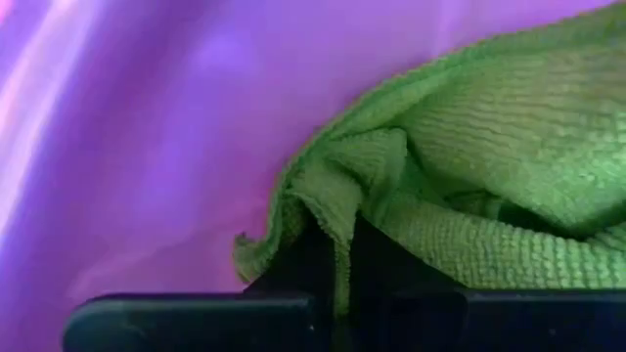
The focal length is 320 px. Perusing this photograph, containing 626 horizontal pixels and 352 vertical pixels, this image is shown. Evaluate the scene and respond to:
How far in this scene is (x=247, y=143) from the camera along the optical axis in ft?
0.45

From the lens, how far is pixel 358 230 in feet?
0.29

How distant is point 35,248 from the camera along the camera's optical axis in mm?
140

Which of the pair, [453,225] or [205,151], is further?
[205,151]

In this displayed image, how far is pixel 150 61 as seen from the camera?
125 mm

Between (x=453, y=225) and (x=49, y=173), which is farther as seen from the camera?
(x=49, y=173)

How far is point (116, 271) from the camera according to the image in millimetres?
146

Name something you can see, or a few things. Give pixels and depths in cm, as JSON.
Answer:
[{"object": "green cloth", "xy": [469, 166], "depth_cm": 11.5}]

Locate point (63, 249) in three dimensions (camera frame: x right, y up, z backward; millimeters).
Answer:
(-111, -34, -141)

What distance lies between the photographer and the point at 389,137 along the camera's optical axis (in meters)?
0.12

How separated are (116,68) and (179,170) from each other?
1.82 inches

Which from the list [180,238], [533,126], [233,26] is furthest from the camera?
[180,238]

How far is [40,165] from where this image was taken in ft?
0.43

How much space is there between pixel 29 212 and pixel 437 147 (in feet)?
0.56

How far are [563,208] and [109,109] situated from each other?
17.1cm

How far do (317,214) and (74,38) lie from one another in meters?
0.11

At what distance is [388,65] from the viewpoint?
0.443 ft

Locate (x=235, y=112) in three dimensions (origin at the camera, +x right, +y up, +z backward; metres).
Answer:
(-0.032, 0.026, -0.134)
